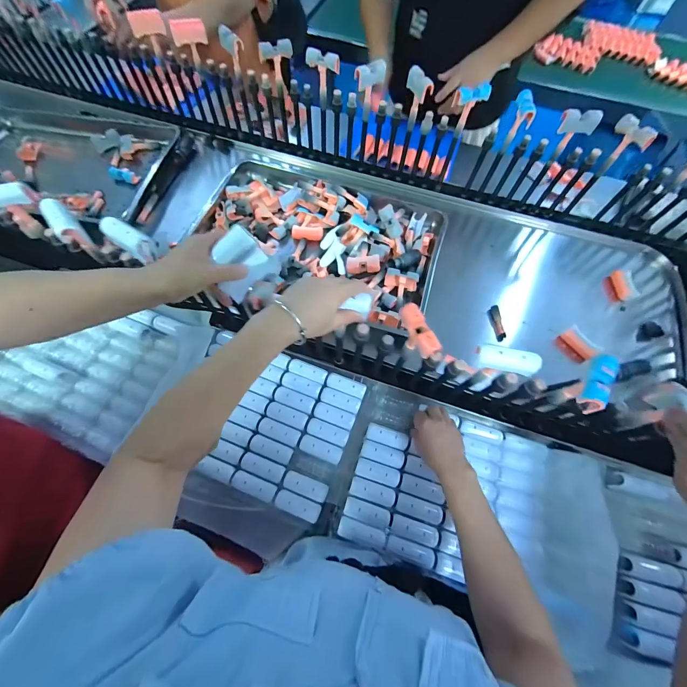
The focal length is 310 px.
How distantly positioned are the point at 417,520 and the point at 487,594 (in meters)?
0.166

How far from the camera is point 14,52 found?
901 mm

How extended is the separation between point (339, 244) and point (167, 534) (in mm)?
656

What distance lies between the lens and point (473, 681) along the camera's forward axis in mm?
218

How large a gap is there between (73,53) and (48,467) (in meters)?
1.137

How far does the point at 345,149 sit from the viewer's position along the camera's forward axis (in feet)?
2.891

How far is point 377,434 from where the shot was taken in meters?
0.557

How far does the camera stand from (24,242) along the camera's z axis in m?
0.787

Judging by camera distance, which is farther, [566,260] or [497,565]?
[566,260]

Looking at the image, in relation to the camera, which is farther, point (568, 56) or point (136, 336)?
point (568, 56)

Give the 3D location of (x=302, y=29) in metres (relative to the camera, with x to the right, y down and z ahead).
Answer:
(-0.144, -1.109, 1.097)

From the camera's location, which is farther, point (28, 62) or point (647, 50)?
point (647, 50)

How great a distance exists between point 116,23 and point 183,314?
2.568 ft

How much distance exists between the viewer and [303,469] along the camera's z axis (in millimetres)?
542

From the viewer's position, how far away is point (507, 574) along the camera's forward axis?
34.4 centimetres

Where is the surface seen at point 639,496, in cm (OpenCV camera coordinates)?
(51.4, 26.6, 54.0)

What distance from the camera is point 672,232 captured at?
29.84 inches

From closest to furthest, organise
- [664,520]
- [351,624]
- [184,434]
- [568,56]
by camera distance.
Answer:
[351,624] → [184,434] → [664,520] → [568,56]

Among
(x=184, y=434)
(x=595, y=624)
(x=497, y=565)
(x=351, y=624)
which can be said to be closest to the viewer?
(x=351, y=624)

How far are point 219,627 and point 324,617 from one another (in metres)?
0.077

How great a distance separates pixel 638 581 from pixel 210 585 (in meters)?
0.623

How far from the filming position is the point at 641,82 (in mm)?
1321

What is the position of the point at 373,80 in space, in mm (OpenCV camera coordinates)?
(66, -580, 684)
